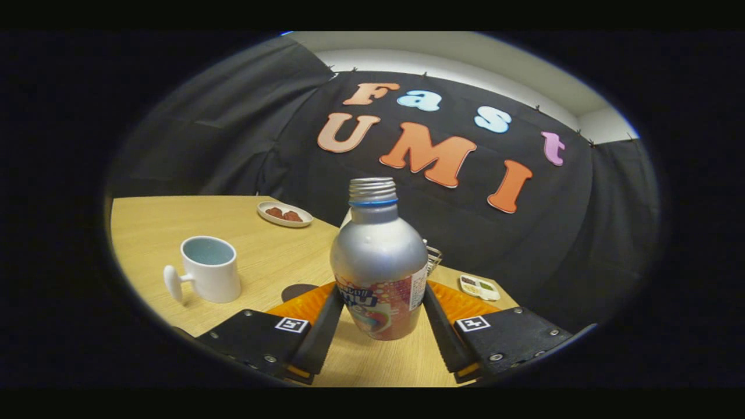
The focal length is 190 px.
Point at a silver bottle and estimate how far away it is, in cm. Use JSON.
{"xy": [379, 262], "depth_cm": 10.1}
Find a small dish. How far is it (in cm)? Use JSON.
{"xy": [284, 214], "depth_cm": 63.5}
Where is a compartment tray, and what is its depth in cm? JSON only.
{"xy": [479, 287], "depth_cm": 58.2}
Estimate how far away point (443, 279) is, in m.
0.616
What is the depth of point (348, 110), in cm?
83.8
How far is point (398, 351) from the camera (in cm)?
22.7
